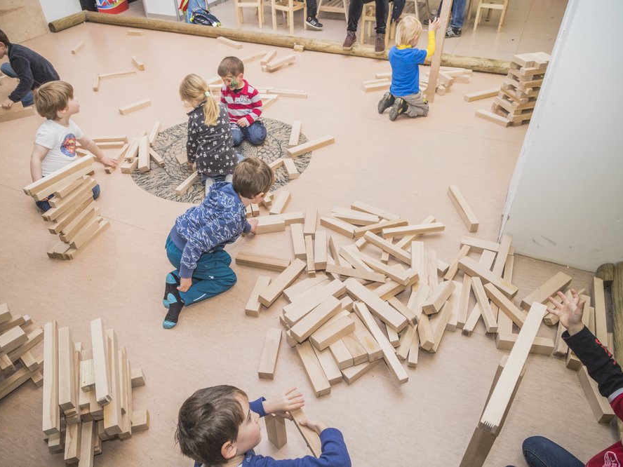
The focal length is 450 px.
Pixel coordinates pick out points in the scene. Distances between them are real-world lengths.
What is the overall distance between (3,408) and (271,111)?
4624 millimetres

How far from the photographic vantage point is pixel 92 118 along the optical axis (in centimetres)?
621

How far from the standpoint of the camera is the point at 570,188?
140 inches

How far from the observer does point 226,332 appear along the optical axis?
3376 millimetres

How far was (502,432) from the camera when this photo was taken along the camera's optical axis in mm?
2775

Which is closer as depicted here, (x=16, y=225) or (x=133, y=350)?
(x=133, y=350)

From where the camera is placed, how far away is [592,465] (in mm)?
2126

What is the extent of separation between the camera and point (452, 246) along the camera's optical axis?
407cm

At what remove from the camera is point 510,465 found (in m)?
2.57

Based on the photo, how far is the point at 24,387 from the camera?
120 inches

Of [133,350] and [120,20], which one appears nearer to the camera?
[133,350]

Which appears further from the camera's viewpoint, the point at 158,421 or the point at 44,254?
the point at 44,254

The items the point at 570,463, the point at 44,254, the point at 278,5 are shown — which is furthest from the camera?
the point at 278,5

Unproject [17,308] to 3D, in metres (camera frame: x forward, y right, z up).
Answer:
(3.58, -2.36, -0.60)

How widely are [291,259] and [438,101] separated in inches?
149

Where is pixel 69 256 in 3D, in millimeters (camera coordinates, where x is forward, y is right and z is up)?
(4002, -2157, -210)

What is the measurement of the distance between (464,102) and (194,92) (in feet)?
12.8

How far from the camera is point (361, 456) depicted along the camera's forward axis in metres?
2.66

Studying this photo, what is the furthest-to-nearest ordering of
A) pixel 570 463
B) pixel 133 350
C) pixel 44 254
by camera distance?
pixel 44 254 > pixel 133 350 > pixel 570 463

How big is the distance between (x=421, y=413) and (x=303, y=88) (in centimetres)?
526

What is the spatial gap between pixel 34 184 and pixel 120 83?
4285 mm

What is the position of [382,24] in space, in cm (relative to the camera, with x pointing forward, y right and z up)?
(763, 119, 351)

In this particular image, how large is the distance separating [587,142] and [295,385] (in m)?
2.69
